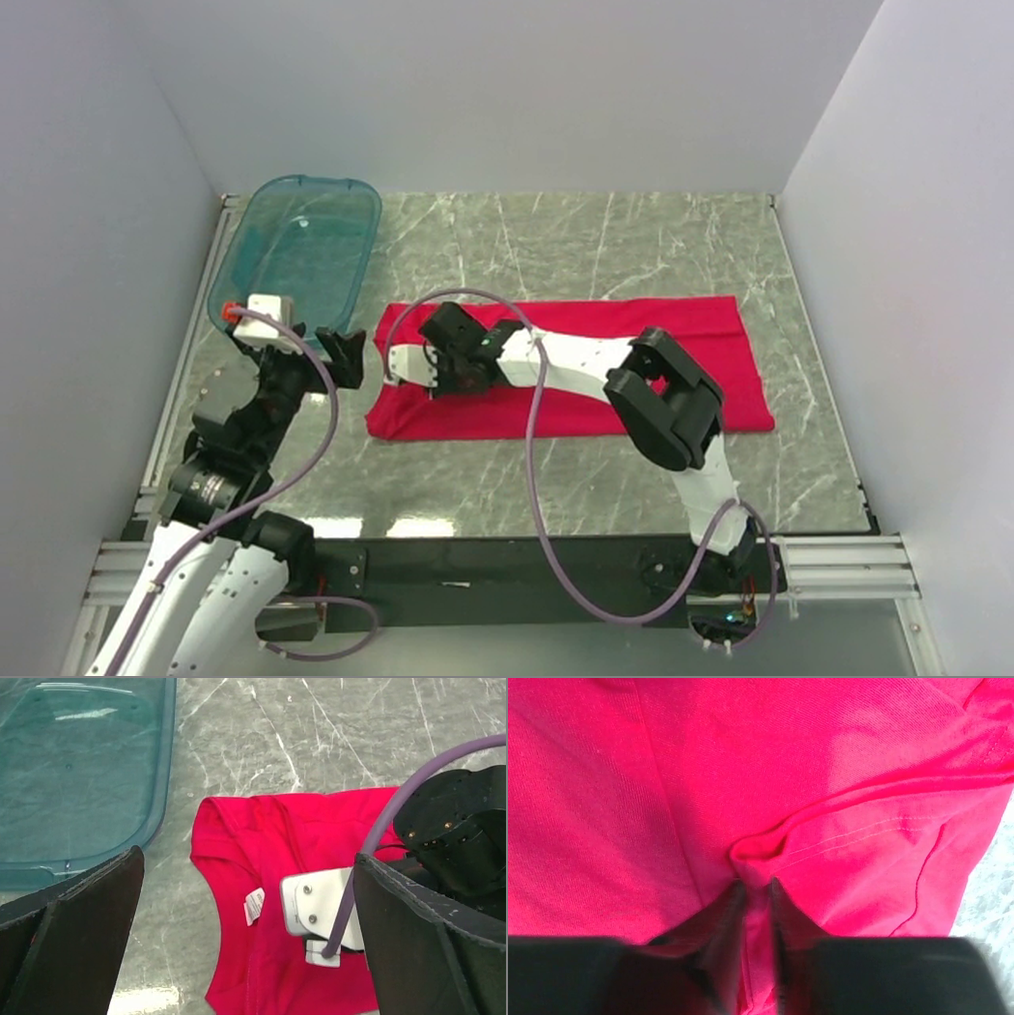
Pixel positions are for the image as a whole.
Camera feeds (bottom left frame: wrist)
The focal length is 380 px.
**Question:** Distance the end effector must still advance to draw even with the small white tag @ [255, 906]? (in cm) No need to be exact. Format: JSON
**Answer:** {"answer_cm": 9}

